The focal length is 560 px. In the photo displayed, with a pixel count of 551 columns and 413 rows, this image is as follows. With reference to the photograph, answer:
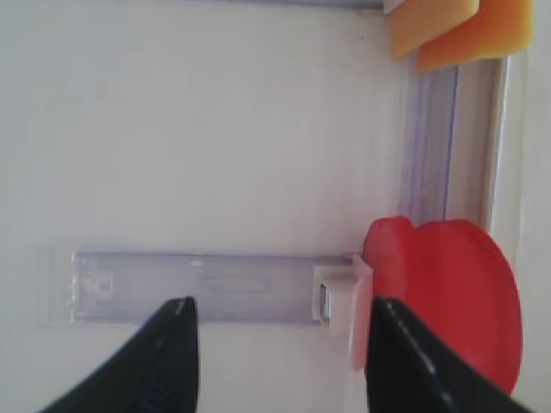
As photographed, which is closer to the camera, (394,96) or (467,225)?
(467,225)

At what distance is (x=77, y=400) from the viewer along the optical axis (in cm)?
7.8

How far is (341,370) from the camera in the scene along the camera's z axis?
28.3 centimetres

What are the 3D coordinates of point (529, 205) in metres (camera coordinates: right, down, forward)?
(0.125, 0.000, 0.279)

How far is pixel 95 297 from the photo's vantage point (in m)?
0.270

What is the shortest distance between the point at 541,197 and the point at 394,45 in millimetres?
105

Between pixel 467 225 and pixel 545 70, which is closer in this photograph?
pixel 467 225

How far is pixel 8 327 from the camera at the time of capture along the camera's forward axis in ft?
0.882

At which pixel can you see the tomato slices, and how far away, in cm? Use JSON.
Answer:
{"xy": [453, 298], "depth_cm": 21.2}

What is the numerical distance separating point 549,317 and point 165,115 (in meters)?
0.214

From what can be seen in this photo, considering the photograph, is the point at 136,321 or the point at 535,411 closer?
the point at 136,321

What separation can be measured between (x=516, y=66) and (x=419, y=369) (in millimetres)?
224

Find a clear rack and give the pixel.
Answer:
[200, 286]

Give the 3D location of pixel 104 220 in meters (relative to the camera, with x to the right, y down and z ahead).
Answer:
(-0.080, 0.007, 0.266)

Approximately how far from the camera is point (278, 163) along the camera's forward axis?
10.56 inches

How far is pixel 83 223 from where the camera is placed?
0.870 feet

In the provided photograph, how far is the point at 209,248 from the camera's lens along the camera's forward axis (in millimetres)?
271

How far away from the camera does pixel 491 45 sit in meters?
0.193

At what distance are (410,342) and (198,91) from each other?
19.2 centimetres
